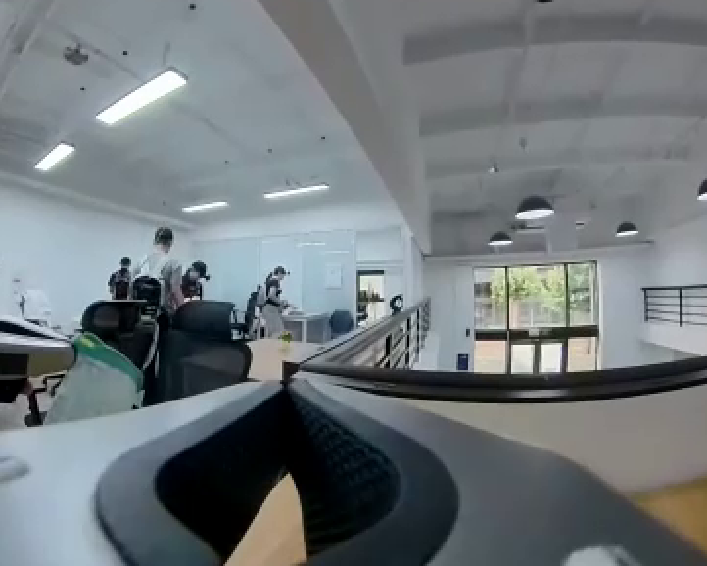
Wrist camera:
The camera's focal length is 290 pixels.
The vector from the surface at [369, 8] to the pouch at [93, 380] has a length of three hundred twenty-two centimetres.
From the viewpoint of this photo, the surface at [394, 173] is two hundred thirty-eight centimetres away.
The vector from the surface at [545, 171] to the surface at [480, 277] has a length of two hundred eighty centimetres.
